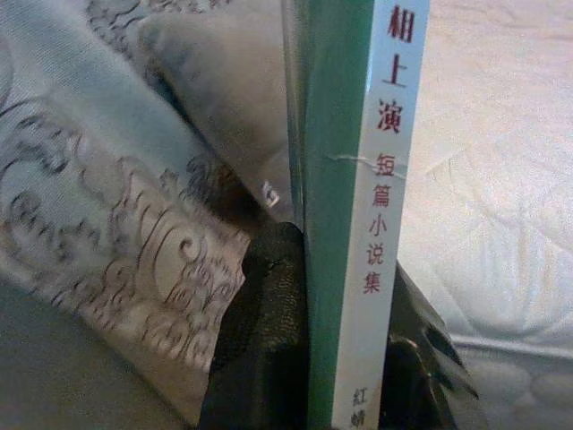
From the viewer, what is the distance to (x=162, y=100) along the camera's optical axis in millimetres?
279

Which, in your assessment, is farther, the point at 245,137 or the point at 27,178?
the point at 245,137

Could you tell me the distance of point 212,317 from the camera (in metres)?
0.283

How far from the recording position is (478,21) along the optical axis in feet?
2.775

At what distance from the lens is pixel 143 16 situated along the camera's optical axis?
11.98 inches

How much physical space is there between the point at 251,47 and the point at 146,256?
184 millimetres

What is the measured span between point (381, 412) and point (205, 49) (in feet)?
0.911

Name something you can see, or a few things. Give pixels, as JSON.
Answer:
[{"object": "book", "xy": [354, 179]}]

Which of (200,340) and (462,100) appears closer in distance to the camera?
(200,340)

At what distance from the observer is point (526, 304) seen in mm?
338

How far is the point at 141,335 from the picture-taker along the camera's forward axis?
239 mm

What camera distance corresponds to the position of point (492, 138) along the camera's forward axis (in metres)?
0.487

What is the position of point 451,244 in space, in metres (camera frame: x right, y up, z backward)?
(0.164, -0.028, -0.371)

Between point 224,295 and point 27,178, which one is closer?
point 27,178

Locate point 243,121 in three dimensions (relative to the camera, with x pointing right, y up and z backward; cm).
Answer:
(-3.7, 7.6, -29.2)

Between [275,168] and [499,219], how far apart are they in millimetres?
244

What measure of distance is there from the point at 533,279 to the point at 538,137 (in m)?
0.228

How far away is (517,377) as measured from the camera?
0.362 metres
